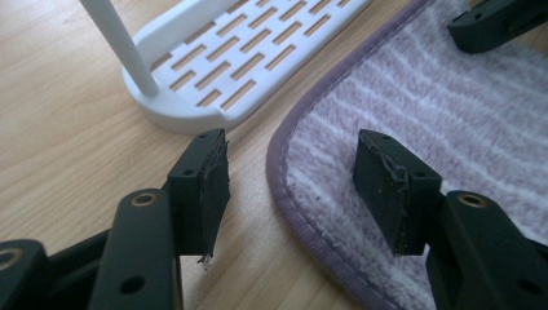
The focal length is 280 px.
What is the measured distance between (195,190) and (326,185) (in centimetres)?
5.1

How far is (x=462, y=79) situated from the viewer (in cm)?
13.0

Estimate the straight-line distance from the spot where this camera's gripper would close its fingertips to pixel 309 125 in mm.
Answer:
15

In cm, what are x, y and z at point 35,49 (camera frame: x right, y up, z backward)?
(-12.8, 5.7, -14.9)

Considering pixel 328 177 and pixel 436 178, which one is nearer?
pixel 436 178

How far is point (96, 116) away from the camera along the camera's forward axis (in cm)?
13.3

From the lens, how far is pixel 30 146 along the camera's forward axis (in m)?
0.12

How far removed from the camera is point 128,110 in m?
0.13

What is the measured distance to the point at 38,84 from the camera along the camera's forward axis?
0.14 m

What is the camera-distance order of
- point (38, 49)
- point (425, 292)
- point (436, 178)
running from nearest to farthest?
point (436, 178), point (425, 292), point (38, 49)

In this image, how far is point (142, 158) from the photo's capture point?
0.12 meters

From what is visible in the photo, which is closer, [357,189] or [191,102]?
[357,189]

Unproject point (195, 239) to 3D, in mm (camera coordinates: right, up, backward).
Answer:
(-21, -23, -77)

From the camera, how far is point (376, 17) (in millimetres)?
165

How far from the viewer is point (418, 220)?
70 mm

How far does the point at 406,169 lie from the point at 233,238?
71 mm

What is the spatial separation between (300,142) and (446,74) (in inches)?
3.19

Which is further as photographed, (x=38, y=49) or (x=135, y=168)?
(x=38, y=49)

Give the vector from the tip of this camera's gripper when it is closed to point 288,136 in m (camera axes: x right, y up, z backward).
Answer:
(0.001, 0.003, -0.006)

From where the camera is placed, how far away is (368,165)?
8.8 cm

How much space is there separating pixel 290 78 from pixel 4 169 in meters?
0.14

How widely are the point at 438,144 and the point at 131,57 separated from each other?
123mm

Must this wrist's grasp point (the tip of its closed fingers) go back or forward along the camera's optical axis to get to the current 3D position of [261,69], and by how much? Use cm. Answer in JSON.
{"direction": "forward", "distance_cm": 3.6}

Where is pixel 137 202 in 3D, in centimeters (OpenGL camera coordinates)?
(-3.5, -1.2, -7.1)

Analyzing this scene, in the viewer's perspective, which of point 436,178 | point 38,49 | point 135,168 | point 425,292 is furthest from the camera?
point 38,49

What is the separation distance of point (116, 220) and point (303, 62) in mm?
116

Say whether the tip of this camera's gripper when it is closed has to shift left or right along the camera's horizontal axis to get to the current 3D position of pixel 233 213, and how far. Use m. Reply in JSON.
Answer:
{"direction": "left", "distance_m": 0.021}
